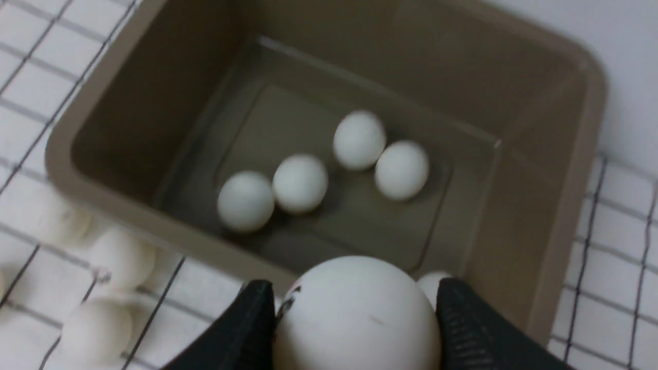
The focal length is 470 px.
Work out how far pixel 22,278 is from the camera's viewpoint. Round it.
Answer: It's roughly 32 cm from the lens.
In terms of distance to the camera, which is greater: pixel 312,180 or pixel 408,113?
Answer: Looks like pixel 408,113.
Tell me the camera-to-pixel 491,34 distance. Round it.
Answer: That's 32 cm.
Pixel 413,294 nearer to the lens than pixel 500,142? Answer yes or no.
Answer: yes
